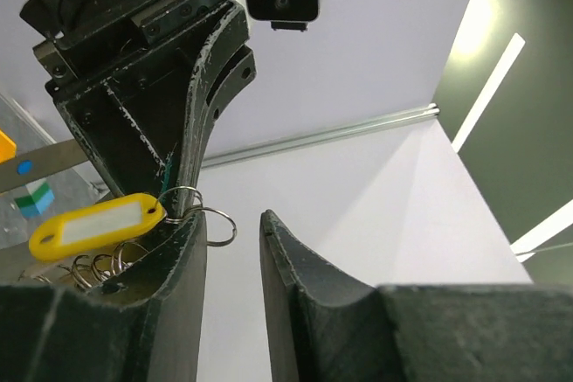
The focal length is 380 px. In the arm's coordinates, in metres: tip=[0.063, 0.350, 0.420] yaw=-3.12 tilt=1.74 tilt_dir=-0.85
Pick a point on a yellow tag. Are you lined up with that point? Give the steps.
Yellow tag: pixel (100, 225)
Going straight down, the gripper lands at: (96, 250)
Gap right in the picture: about -0.011 m
Gap up in the picture: about -0.007 m (measured parallel to the ground, though from here the point appears above the landing spot)
Picture right, in the arm's axes = (cos(yaw), sin(yaw)) = (cos(-3.12), sin(-3.12)) = (-1.000, -0.022)
Picture up, in the arm's axes = (-sin(yaw), cos(yaw)) = (0.022, -1.000)
Move = gap right * picture right + gap up * picture up = -0.011 * (-1.000, -0.022) + (-0.007) * (0.022, -1.000) = (0.011, 0.007) m
Target = tip + move = (0.063, 0.350) + (0.011, 0.007) = (0.074, 0.357) m
Distance to move = sqrt(0.011^2 + 0.007^2) = 0.013 m
Lined up (within 0.02 m)? 0.013 < 0.02, so yes
